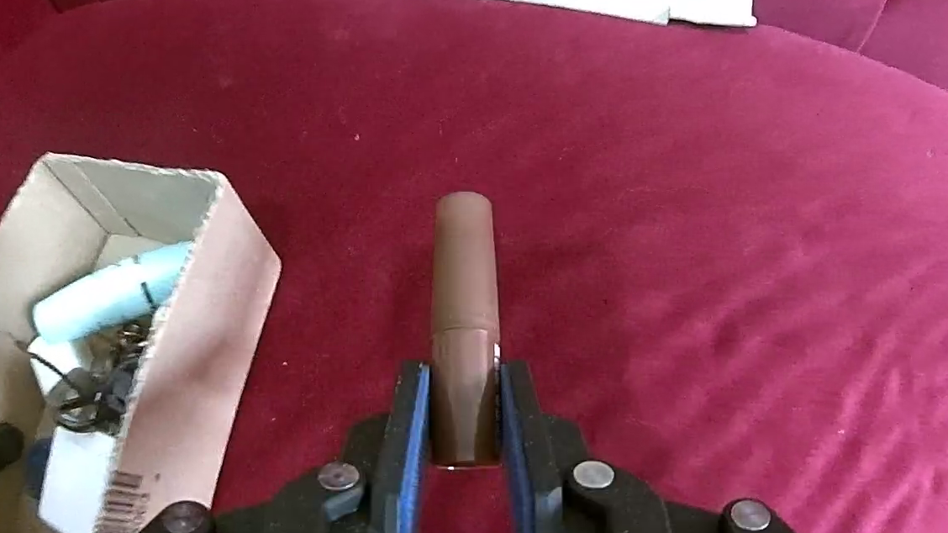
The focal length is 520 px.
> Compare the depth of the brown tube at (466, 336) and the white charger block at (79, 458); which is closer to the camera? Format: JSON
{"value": "brown tube"}
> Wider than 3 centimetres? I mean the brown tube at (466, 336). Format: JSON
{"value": false}
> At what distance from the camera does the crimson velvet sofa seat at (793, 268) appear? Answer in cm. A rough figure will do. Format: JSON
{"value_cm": 21}
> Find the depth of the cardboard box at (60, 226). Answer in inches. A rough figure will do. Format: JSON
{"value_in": 8}
